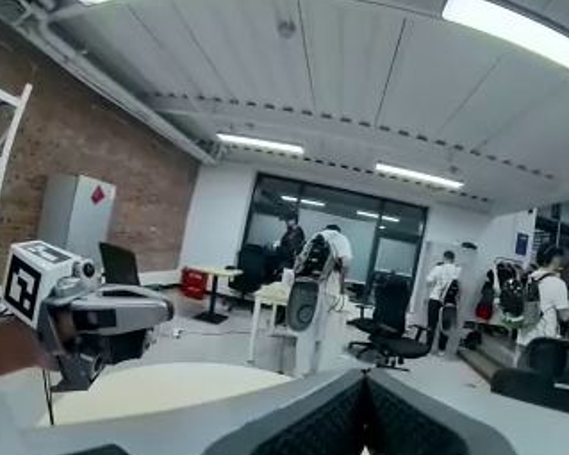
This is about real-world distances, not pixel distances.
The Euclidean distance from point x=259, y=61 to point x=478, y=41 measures 1.8 m.
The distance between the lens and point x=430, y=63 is 1.6 m.
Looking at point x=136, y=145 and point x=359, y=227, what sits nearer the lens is point x=136, y=145.
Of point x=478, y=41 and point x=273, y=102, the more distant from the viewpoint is point x=273, y=102.
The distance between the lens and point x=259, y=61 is 2.3 m.
